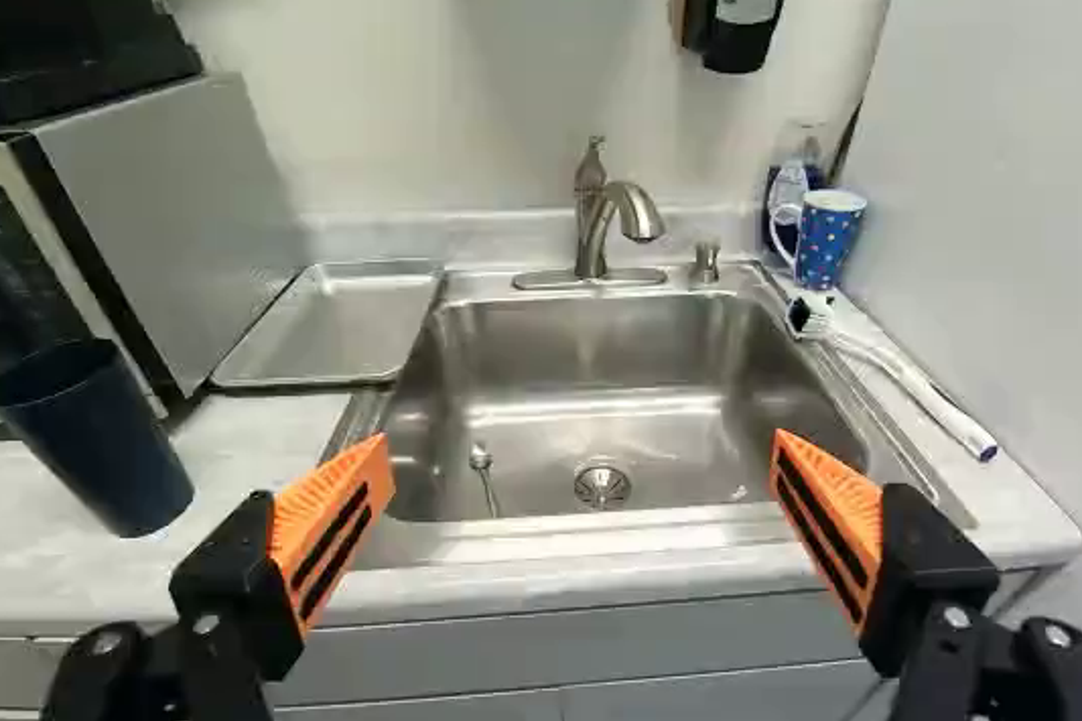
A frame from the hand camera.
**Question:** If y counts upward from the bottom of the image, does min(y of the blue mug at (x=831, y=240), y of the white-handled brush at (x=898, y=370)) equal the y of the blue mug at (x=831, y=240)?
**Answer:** No

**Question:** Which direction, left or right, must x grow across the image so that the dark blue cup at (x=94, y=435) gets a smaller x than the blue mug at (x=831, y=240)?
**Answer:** Right

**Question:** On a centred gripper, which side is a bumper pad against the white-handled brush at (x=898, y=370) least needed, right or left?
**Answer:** Left

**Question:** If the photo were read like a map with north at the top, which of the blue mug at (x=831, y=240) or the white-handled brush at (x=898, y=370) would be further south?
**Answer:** The white-handled brush

